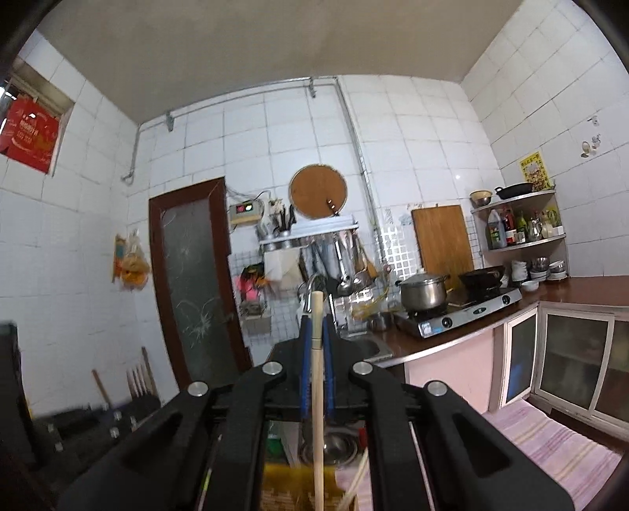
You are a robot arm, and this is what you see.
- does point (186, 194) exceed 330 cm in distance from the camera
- no
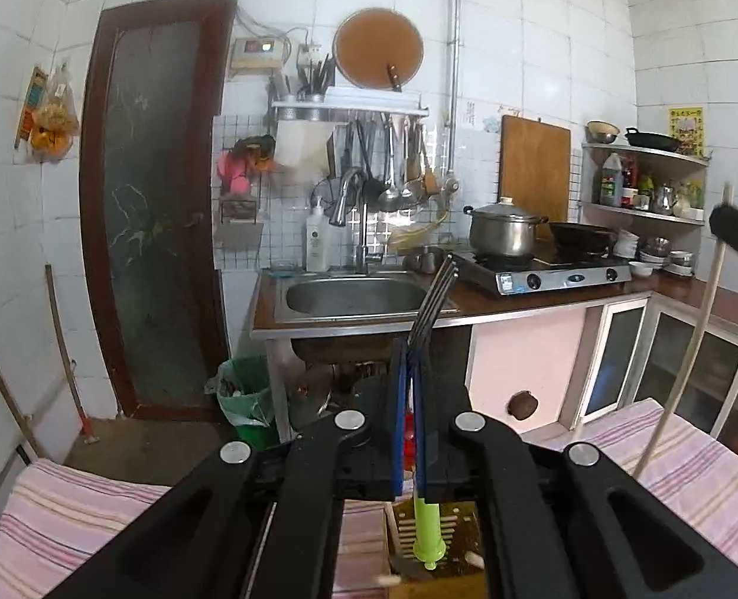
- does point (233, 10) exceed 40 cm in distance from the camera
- yes
